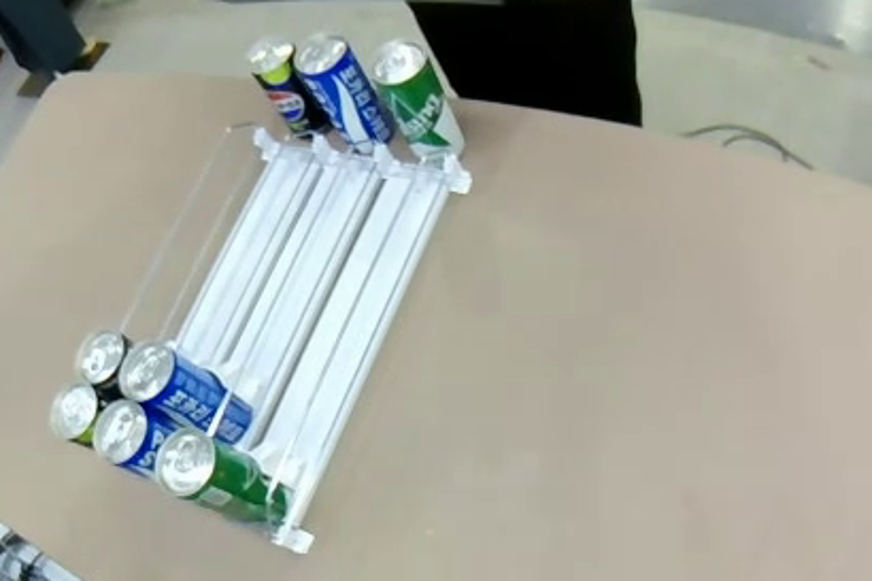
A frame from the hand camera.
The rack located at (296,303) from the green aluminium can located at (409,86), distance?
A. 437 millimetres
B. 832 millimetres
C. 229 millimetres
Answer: C
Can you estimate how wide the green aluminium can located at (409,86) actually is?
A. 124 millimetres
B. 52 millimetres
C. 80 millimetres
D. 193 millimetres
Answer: B
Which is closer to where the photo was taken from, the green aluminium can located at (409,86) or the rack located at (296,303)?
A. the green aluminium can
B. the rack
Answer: A
